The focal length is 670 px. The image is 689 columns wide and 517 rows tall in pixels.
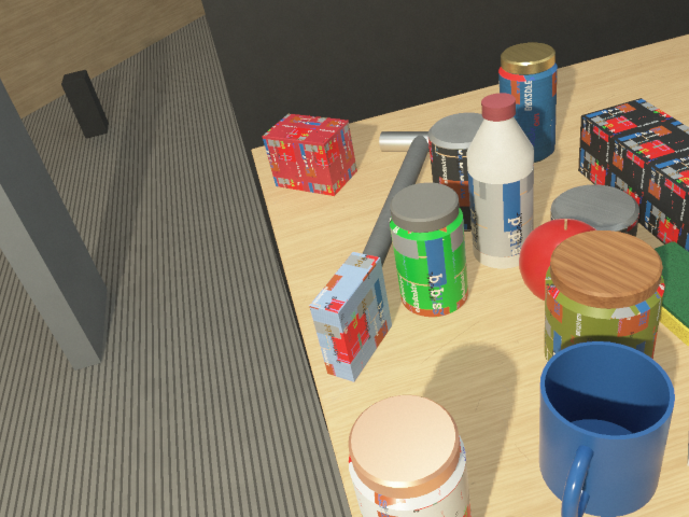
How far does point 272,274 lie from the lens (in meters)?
2.019

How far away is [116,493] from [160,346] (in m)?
0.454

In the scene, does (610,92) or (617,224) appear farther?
(610,92)

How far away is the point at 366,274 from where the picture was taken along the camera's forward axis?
22.65 inches

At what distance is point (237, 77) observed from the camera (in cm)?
101.7

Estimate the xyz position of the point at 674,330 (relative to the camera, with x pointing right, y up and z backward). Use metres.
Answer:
(0.282, -0.061, -0.571)

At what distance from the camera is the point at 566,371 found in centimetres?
48.1

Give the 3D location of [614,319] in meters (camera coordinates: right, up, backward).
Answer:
(0.195, -0.044, -0.485)

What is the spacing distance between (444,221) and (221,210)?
1858 millimetres

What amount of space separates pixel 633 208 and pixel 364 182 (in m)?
0.327

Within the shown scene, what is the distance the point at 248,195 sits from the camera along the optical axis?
240.3cm

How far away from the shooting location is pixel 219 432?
1.579m

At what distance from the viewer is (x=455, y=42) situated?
3.498 ft

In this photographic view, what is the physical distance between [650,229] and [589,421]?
0.257 metres

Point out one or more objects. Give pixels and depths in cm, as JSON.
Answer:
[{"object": "mug", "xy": [606, 406], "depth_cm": 50.5}, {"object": "jar", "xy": [430, 249], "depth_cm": 58.5}]

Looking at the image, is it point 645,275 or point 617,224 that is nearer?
point 645,275

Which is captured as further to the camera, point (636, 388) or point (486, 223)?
point (486, 223)

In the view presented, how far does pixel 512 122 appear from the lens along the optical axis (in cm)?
60.5
